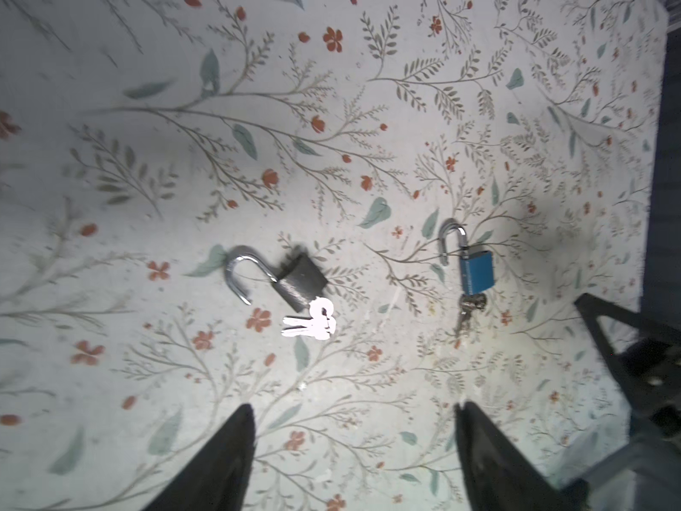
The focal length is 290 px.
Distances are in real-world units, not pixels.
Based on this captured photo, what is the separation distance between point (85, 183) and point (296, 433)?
0.205 meters

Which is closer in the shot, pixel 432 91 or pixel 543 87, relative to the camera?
pixel 432 91

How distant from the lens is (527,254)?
1.093 ft

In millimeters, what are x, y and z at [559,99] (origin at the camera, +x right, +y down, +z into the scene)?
(272, -181, 340)

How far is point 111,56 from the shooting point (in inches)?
6.45

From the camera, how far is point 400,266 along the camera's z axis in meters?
0.255

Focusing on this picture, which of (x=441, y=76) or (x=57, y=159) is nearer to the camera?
(x=57, y=159)

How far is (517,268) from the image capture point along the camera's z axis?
1.074ft

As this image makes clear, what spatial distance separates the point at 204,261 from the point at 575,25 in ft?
1.613

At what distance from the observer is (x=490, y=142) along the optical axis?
0.293 metres

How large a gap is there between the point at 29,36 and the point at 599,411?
726 millimetres

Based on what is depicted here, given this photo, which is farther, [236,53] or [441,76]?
[441,76]

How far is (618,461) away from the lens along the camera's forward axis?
0.482 m

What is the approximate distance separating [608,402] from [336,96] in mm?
612

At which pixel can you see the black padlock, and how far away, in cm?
(303, 282), 20.5 cm

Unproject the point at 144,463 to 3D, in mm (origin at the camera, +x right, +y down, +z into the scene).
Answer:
(-121, 120, 184)

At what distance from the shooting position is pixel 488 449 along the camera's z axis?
0.233 ft

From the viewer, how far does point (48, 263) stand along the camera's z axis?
159 millimetres
